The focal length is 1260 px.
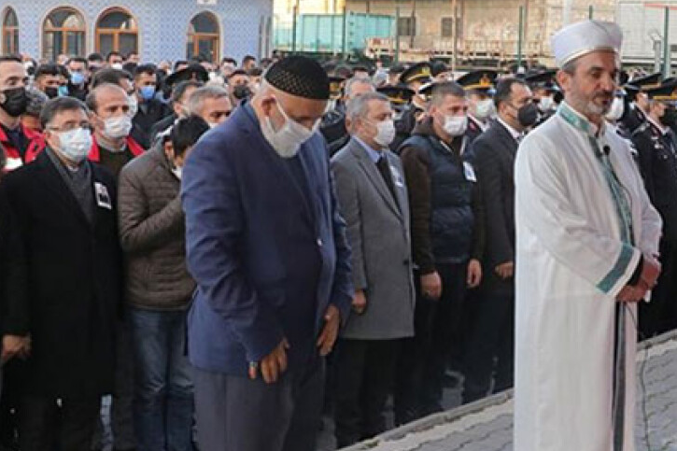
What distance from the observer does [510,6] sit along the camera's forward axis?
44.0 meters

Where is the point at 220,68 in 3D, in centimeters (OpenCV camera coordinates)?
(-170, -226, 1813)

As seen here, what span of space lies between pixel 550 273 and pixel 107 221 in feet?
7.82

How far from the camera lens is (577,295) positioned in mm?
4845

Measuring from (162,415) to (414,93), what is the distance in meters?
5.73

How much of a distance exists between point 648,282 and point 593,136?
0.62 meters

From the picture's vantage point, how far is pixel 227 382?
4.37 meters

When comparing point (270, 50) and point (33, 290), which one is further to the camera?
point (270, 50)

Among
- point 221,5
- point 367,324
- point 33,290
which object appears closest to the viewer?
point 33,290

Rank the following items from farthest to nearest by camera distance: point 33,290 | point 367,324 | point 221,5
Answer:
1. point 221,5
2. point 367,324
3. point 33,290

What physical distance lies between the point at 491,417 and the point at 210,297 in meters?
3.62

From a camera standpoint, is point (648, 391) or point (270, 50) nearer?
point (648, 391)

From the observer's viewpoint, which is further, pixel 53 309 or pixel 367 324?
pixel 367 324

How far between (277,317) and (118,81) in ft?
15.1

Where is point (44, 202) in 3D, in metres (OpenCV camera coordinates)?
(-1.39, -0.11, 5.94)

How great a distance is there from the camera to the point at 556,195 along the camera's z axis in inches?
190

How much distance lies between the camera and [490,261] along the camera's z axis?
8.30 m

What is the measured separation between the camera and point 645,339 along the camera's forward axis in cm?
993

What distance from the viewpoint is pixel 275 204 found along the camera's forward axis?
172 inches

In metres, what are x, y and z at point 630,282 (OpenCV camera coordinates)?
(1.11, 0.22, 4.75)

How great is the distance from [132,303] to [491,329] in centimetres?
290

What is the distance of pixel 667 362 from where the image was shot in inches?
347

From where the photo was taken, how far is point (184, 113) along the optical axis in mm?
7895
